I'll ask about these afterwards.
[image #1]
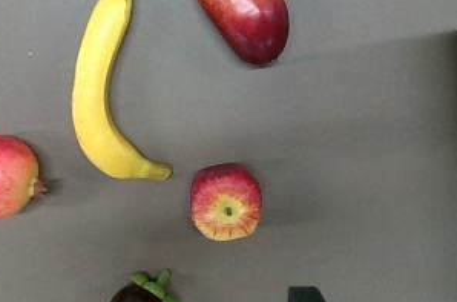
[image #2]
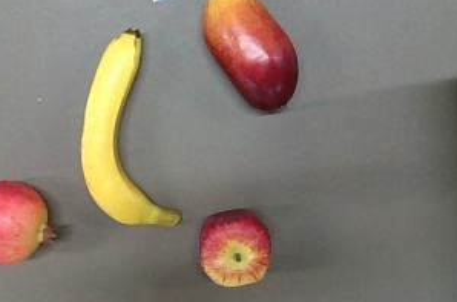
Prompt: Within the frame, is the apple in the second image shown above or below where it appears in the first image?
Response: Below

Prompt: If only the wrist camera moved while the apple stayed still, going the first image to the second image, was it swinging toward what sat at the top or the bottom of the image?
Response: The top

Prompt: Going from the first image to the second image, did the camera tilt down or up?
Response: Up

